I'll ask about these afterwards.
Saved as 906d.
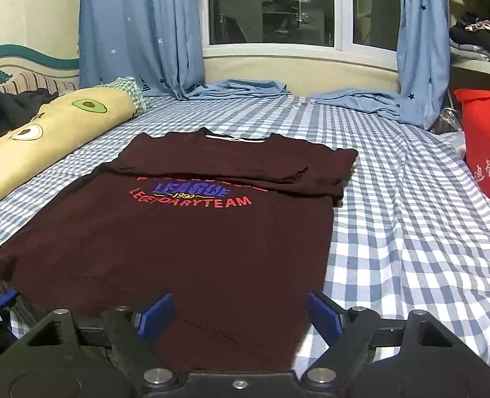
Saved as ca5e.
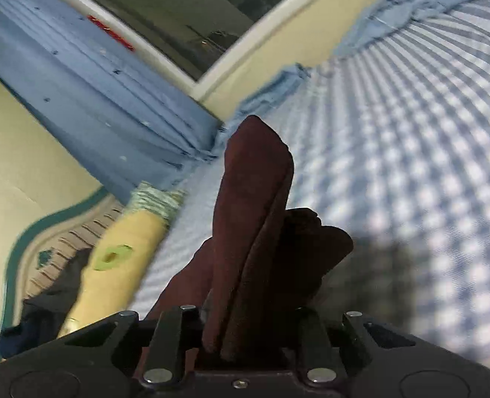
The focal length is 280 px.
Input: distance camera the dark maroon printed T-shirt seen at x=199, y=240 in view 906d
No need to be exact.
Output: approx. 15 in
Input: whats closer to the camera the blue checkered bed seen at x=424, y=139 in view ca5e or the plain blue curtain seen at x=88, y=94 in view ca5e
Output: the blue checkered bed
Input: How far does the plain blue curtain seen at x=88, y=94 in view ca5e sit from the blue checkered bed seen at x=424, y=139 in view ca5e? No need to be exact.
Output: approx. 61 in
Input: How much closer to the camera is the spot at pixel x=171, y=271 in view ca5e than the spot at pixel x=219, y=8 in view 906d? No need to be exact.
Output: 31 in
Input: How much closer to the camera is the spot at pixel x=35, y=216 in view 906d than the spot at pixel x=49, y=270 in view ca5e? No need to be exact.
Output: 32 in
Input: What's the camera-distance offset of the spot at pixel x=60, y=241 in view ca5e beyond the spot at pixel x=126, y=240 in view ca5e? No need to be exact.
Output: approx. 18 in
